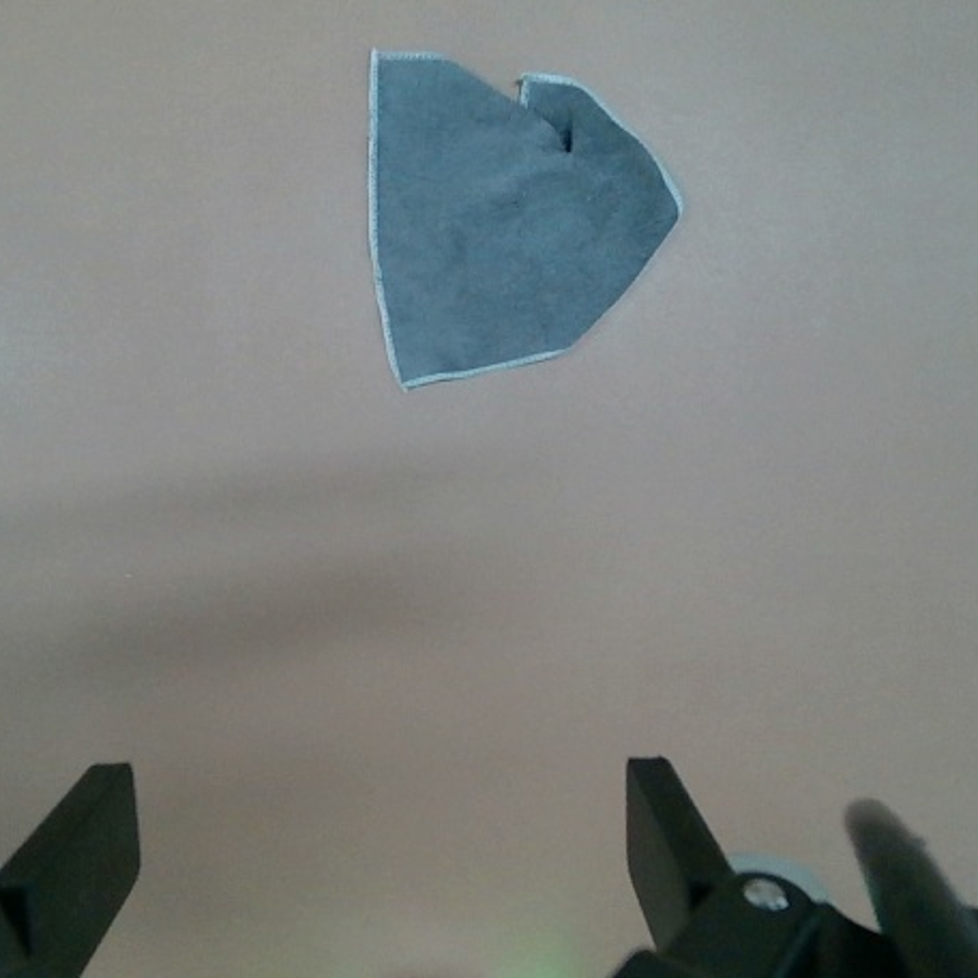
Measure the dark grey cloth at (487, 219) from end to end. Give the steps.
Physical span ≈ 22.2 cm
Opposite edges: (372, 219), (676, 219)
Span in the image = 676 - 372 = 304 px
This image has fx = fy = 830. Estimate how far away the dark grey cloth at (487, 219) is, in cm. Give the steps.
Depth = focal length · physical span / span in the image = 830 · 22.2 / 304 = 60.6 cm
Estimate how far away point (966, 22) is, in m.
0.58
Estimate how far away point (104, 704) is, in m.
0.66
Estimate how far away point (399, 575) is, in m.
0.65
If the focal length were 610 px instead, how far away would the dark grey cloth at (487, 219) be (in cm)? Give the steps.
Depth = focal length · physical span / span in the image = 610 · 22.2 / 304 = 44.5 cm
